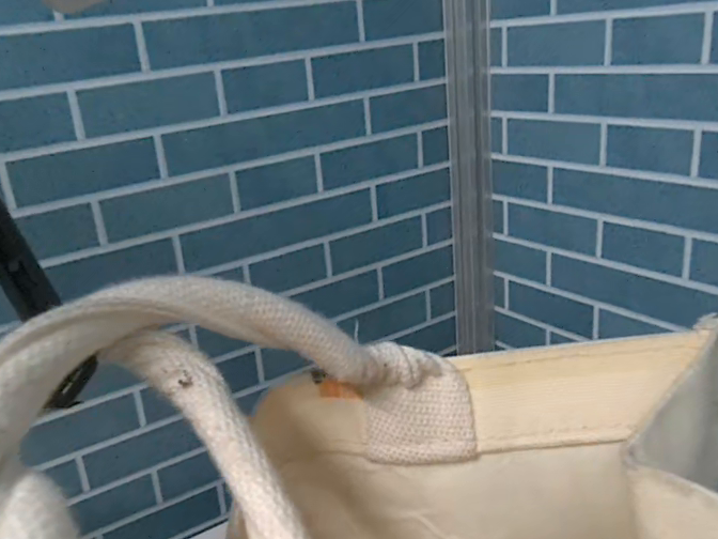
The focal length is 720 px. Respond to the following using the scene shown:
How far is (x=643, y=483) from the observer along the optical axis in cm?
19.0

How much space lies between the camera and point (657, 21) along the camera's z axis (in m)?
0.617

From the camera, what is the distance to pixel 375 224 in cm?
77.3

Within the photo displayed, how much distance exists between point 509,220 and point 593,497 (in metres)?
0.597

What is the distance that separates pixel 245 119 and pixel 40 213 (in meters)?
0.196

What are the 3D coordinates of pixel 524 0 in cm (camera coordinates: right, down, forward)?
(15.7, -23.4, 72.9)

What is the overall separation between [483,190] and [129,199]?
388 mm

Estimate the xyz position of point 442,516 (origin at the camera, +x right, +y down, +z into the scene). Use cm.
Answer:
(2.8, 7.8, 23.6)

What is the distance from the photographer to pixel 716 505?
0.542 ft

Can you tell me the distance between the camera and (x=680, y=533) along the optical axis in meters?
0.183

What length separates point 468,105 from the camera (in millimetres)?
793

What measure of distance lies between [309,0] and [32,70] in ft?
0.833

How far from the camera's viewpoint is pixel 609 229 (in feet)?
2.284

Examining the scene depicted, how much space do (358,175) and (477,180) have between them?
14.4 cm

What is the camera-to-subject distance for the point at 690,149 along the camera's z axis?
61.4 cm

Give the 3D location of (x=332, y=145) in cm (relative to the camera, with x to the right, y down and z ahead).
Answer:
(-2.6, -10.8, 72.8)

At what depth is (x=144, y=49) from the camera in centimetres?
61.1

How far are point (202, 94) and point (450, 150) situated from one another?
0.289m
